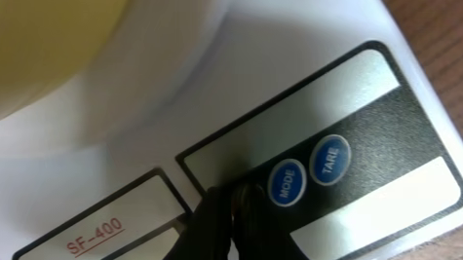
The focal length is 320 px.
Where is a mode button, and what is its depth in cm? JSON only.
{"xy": [283, 183], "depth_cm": 9.2}
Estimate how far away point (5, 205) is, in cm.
10.3
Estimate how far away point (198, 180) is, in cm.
9.5
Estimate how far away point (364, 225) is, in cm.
9.2
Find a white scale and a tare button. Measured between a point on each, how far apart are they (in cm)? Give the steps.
White scale: pixel (310, 34), depth ≈ 8.4 cm
Tare button: pixel (330, 160), depth ≈ 9.0 cm
Difference across the image ≈ 3.5 cm
Depth difference = 9.0 - 8.4 = 0.6 cm
Straight-line distance = √(difference across the image² + depth difference²) = √(3.5² + 0.6²) = 3.6 cm
